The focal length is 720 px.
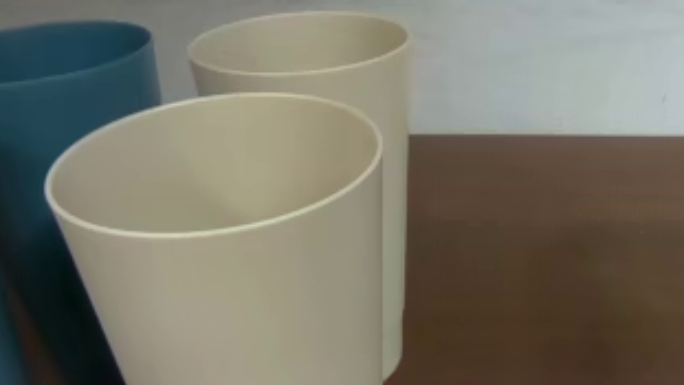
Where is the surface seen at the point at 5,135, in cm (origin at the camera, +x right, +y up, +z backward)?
(-12.0, 2.0, -27.7)

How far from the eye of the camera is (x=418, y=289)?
424 mm

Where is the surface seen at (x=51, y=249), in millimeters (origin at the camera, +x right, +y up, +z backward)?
(-116, -24, -305)

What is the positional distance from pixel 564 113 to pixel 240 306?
1.626 ft

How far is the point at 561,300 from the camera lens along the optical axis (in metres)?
0.401

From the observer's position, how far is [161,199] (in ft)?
0.799

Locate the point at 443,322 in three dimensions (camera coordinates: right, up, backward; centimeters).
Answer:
(5.7, -7.3, -39.4)

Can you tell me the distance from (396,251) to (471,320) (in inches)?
3.80

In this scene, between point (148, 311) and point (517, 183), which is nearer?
point (148, 311)

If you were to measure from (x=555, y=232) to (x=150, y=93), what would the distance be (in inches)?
11.04

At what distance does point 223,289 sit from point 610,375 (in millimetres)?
246

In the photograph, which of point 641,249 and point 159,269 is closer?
point 159,269

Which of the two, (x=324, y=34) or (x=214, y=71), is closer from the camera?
(x=214, y=71)

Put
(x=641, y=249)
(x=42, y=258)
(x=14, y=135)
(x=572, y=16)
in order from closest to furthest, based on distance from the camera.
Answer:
(x=14, y=135)
(x=42, y=258)
(x=641, y=249)
(x=572, y=16)

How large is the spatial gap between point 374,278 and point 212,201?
7.8cm

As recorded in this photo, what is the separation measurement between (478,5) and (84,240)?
1.532ft

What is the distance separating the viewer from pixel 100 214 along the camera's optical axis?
0.219 m

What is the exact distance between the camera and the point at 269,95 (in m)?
0.241

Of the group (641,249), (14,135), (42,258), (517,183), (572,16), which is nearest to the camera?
(14,135)

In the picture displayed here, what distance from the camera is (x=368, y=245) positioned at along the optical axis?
19.3cm

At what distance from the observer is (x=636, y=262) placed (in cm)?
42.5

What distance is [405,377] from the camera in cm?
35.9

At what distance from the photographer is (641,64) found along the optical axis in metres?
0.577
